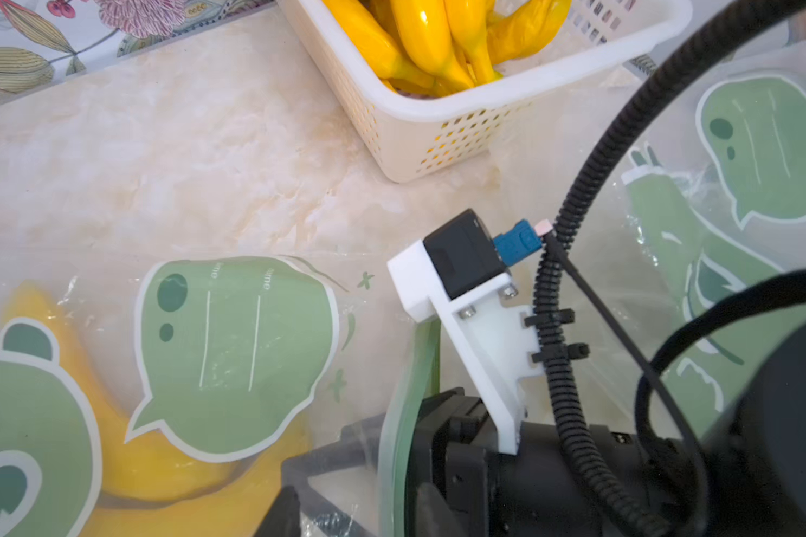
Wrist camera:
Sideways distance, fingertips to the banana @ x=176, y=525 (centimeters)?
left: 10.3cm
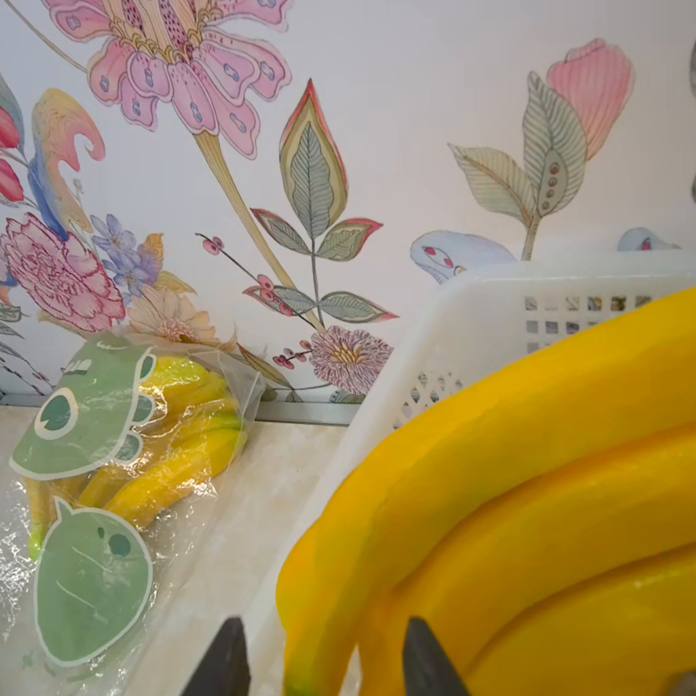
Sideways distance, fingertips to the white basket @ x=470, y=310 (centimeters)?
right: 7.8cm
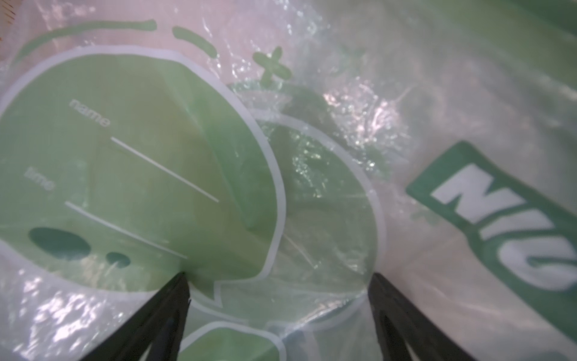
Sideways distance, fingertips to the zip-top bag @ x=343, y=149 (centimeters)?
right: 2.7cm
